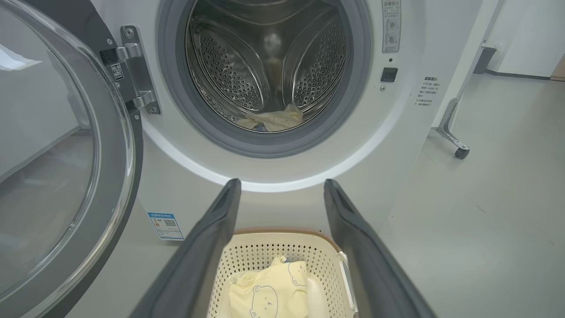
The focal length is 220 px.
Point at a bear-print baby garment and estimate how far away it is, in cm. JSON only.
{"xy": [265, 292], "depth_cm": 49.9}
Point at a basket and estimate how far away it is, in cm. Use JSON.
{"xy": [256, 245], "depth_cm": 51.2}
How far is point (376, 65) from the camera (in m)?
0.334
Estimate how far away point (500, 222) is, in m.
0.694
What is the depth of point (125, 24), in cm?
30.3
